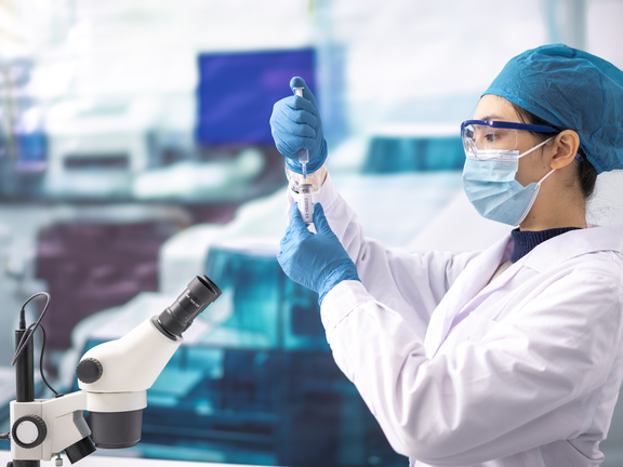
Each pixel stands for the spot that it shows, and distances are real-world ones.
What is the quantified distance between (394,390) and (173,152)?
1350mm

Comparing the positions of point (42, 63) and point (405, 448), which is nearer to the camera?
point (405, 448)

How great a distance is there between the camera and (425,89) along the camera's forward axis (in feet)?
5.26

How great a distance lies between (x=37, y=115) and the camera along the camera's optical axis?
6.25 feet

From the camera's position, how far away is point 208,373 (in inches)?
68.5

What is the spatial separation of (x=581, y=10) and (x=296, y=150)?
1.11 metres

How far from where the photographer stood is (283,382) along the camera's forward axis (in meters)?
1.68

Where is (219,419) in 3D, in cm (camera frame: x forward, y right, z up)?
(174, -32, -65)

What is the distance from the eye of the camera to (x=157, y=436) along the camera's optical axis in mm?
1784

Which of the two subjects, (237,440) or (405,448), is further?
(237,440)

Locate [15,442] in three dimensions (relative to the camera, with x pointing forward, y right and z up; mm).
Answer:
(800, -465, -329)

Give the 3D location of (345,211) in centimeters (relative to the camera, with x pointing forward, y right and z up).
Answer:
(115, 8, 5)

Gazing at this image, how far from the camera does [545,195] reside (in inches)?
35.9

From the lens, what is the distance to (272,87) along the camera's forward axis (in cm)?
170

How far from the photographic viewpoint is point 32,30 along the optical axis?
1900 millimetres

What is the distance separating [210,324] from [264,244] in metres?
0.34

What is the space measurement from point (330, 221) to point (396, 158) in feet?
2.01

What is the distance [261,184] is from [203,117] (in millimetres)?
318

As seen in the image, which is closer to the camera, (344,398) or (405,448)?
(405,448)

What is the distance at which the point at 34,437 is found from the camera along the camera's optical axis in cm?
79

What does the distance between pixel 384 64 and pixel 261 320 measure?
951 mm
